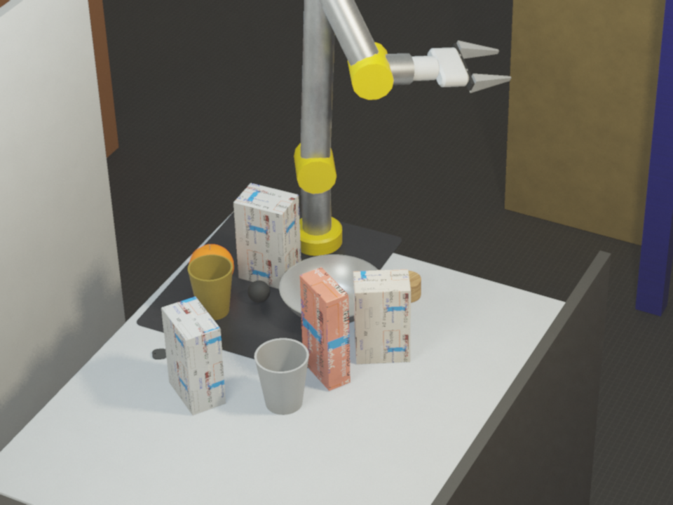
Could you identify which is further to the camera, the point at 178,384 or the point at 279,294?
the point at 279,294

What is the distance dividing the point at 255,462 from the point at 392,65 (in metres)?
0.703

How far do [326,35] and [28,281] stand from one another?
2.583 feet

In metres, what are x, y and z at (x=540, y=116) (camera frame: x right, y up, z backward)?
(0.513, 0.343, -4.484)

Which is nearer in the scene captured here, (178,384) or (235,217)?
(178,384)

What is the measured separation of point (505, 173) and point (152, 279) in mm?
1028

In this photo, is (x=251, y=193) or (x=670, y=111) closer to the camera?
(x=251, y=193)

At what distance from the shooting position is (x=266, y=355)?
2905 mm

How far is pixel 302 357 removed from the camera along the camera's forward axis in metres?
2.899

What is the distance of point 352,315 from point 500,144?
6.632 ft

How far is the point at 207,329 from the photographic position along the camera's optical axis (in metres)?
2.836

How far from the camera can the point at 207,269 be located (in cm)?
311.6

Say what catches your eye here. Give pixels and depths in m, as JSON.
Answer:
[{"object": "key", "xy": [159, 353], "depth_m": 3.034}]

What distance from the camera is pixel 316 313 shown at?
288.9 centimetres

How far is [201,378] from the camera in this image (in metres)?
2.875

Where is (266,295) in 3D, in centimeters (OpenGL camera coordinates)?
(-12.4, -7.6, -312.6)

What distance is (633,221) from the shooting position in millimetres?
4526

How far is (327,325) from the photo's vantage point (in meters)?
2.867
